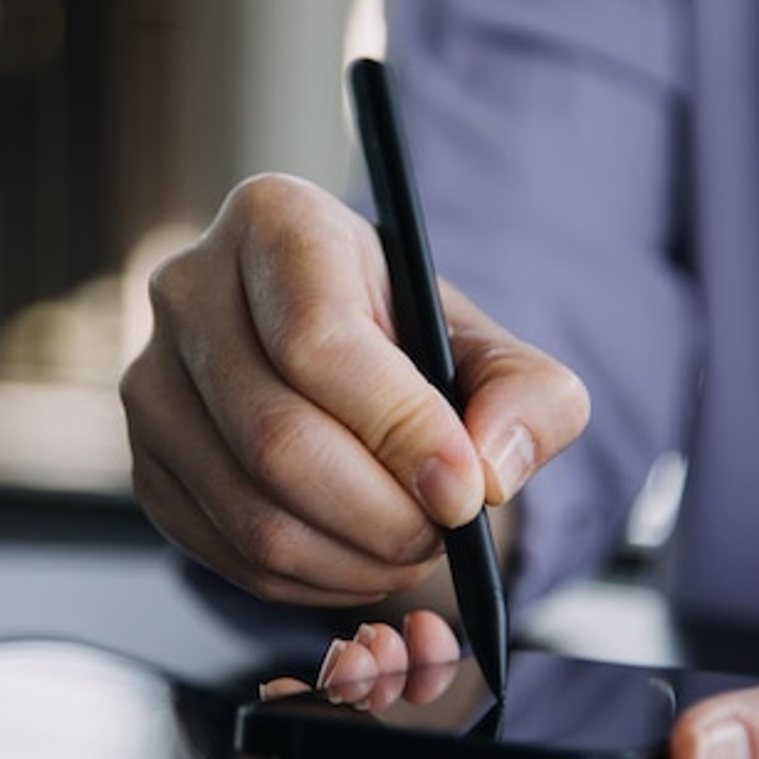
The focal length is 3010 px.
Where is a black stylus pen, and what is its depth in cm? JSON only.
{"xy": [428, 342], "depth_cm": 69.9}
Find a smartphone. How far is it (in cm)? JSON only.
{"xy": [493, 735], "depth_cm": 57.8}
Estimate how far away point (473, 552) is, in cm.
67.9
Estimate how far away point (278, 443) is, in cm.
69.1
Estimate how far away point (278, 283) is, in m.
0.704
